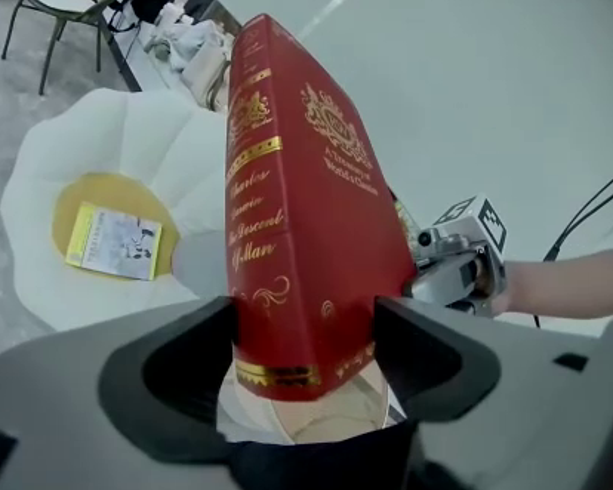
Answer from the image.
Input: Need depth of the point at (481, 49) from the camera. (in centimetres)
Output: 52.8 cm.
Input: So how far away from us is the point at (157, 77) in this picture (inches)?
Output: 33.6 in.
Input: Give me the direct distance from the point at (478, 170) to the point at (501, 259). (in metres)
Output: 0.842 m.
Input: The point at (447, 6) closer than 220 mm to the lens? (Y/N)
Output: N.
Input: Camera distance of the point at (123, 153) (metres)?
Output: 0.595 m.
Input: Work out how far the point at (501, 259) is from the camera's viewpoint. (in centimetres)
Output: 18.8 cm.
